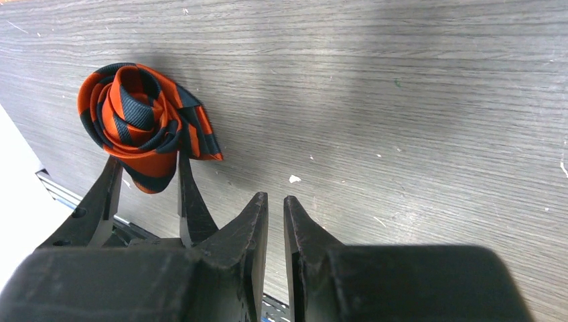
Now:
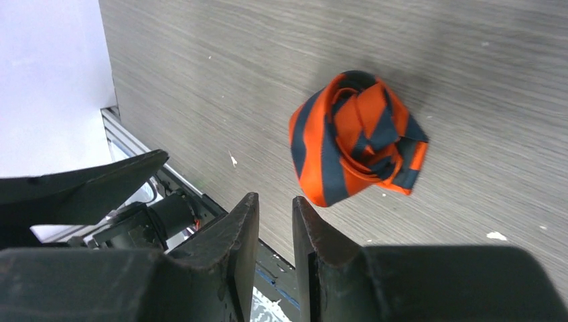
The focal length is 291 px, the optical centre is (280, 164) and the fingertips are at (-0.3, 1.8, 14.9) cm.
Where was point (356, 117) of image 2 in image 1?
[109, 104]
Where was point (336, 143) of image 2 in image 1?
[102, 135]
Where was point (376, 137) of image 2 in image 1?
[127, 114]
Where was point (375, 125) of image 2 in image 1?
[120, 104]
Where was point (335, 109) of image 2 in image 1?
[101, 105]
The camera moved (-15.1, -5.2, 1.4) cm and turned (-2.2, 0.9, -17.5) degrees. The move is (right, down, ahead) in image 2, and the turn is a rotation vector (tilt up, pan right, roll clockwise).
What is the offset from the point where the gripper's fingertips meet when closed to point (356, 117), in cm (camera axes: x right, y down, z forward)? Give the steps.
Match in image 1: (109, 104)
Lens distortion: small
With the camera's turn undone = (109, 104) rotated by (2.2, -0.9, 17.5) degrees = (129, 41)
Shift in x = 129 - 356 = -227 px
Pixels from centre = 129 - 280 = -151 px
Depth = (focal length × move right - pixels from centre × move ahead) / shift = (291 × (-15.1) - (-151) × 1.4) / (-227) = (-4394.1 - (-211.4)) / (-227) = -4182.7 / (-227) = 18.4 cm
Right of the camera = (x - centre x) × depth / focal length = (356 - 280) × 18.4 / 291 = 4.8 cm
Down from the camera = (y - centre y) × depth / focal length = (117 - 164) × 18.4 / 291 = -3.0 cm
Offset = (right, down, depth) - fingertips = (4.8, -3.0, 18.4) - (-0.3, 1.8, 14.9) = (5.1, -4.8, 3.5) cm
Would the fingertips close on that exact spot? no
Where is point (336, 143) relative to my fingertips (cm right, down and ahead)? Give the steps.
Match in image 1: (102, 135)
Lens distortion: small
With the camera's turn undone = (102, 135) rotated by (2.2, -0.9, 17.5) degrees = (113, 70)
Shift in x = 113 - 336 = -223 px
Pixels from centre = 113 - 280 = -167 px
Depth = (focal length × move right - pixels from centre × move ahead) / shift = (291 × (-15.1) - (-167) × 1.4) / (-223) = (-4394.1 - (-233.8)) / (-223) = -4160.3 / (-223) = 18.7 cm
Right of the camera = (x - centre x) × depth / focal length = (336 - 280) × 18.7 / 291 = 3.6 cm
Down from the camera = (y - centre y) × depth / focal length = (143 - 164) × 18.7 / 291 = -1.3 cm
Offset = (right, down, depth) - fingertips = (3.6, -1.3, 18.7) - (-0.3, 1.8, 14.9) = (3.9, -3.1, 3.8) cm
Would the fingertips close on that exact spot? no
